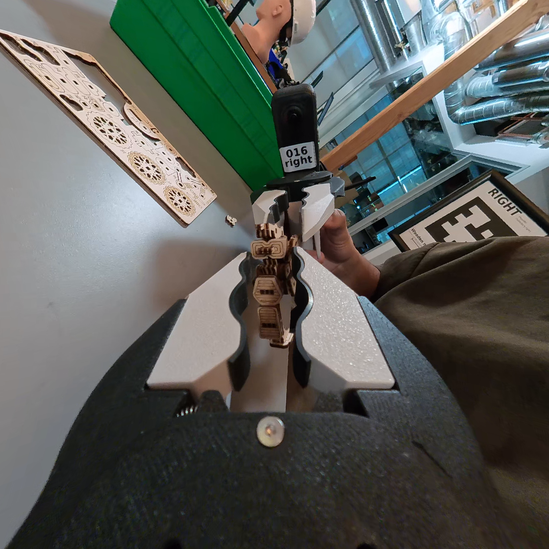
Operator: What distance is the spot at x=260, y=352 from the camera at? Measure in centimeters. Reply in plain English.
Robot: Looking through the camera, the spot at x=260, y=352 is about 21.0 centimeters away.
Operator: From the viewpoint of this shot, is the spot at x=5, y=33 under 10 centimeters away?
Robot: no
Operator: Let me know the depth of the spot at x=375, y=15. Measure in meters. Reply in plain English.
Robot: From where the picture was taken, the spot at x=375, y=15 is about 4.058 meters away.
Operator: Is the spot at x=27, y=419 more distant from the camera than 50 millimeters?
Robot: yes
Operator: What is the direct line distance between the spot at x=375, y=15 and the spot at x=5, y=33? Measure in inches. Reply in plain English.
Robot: A string stretched from the spot at x=375, y=15 to the spot at x=5, y=33 would measure 244.1 inches.
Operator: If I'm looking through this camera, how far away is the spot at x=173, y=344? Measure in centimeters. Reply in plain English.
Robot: The depth of the spot at x=173, y=344 is 7.4 centimeters.
